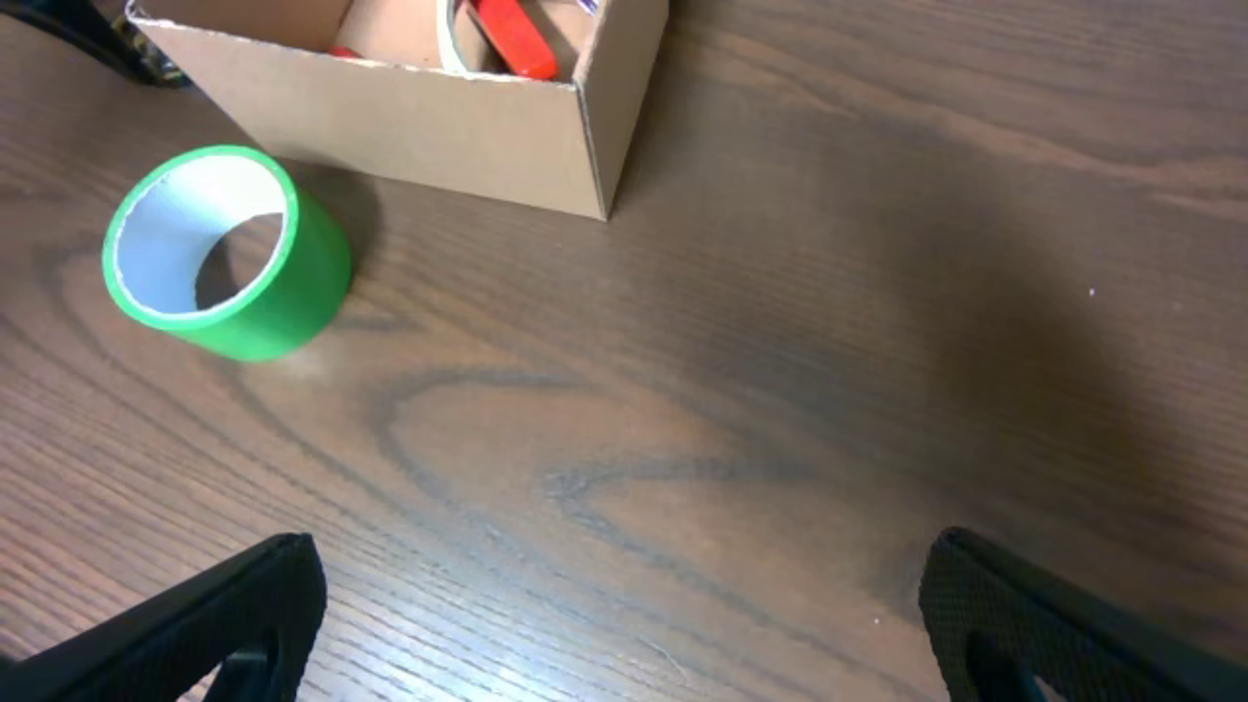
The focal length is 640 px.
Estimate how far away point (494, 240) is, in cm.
31.5
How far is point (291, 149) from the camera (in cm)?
32.7
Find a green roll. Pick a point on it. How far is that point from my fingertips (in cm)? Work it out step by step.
Where the fingertips would meet: at (616, 580), depth ≈ 9.5 cm
Green roll: at (223, 186), depth ≈ 30.2 cm
Ahead = object depth − fingertip depth = 30.2 − 9.5 = 20.7 cm
Right of the fingertips ≈ -19.0 cm
Down from the fingertips ≈ -11.3 cm
Total distance = √(ahead² + right² + down²) = √(20.7² + (-19.0)² + (-11.3)²) = 30.3 cm
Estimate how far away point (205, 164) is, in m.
0.289
